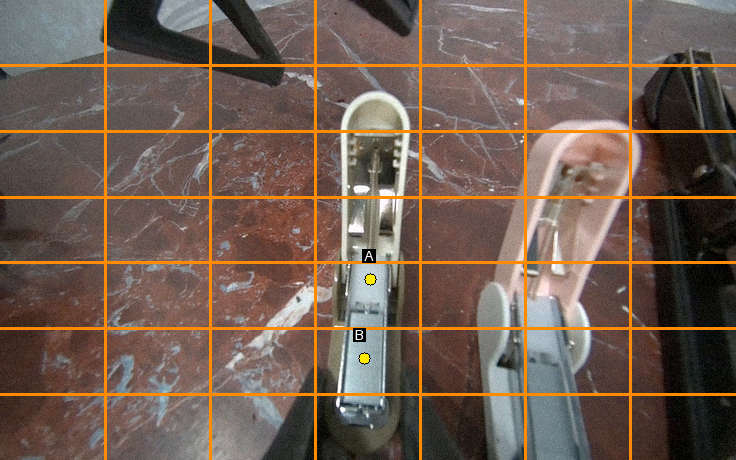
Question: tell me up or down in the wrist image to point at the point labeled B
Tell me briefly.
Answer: Up, in the image.

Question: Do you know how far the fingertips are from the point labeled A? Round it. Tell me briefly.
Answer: 0.03m.

